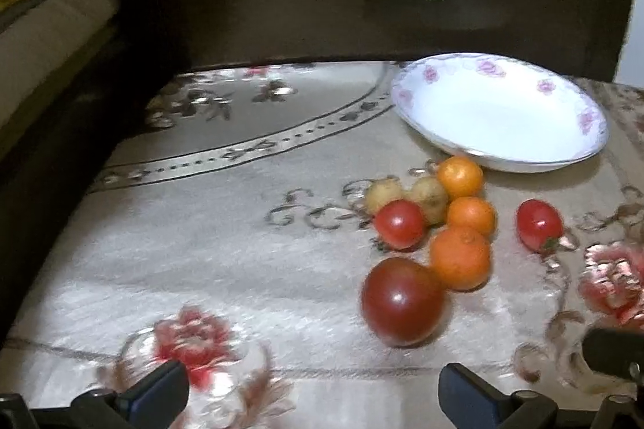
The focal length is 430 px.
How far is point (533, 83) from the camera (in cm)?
34.5
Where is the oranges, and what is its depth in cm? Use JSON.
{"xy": [459, 256], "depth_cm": 21.8}
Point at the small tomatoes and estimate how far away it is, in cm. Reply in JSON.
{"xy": [539, 224], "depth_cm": 23.3}
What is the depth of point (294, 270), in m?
0.249
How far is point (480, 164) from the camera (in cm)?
27.6
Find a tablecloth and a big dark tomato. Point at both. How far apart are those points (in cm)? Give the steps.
Tablecloth: at (217, 270), depth ≈ 25.2 cm
Big dark tomato: at (402, 301), depth ≈ 19.1 cm
Offset across the image ≈ 9.7 cm
Depth offset = 25.2 - 19.1 = 6.1 cm
Distance = sqrt(offset across the image^2 + depth offset^2) = sqrt(9.7^2 + 6.1^2) = 11.5 cm
